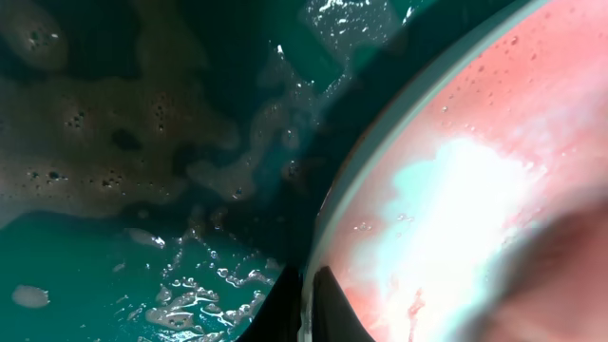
From where this photo was taken, how far away is point (36, 222) (cm)? Answer: 7.1
Which lies at a shorter distance from the camera: point (234, 320) or point (503, 81)? Answer: point (503, 81)
For this image, determine the depth of point (299, 112). Measure in cm. Answer: 7.3
What's the camera depth reading for point (26, 303) (cm)? Answer: 8.1
Tell me the distance from the camera to point (370, 54). Measure in cm. Answer: 6.9
Please tell me the depth of point (213, 123) as seen from the camera. Measure in cm. Answer: 7.0
What's the spatial distance between point (36, 222) and point (26, 303) (cm)? Answer: 2.7
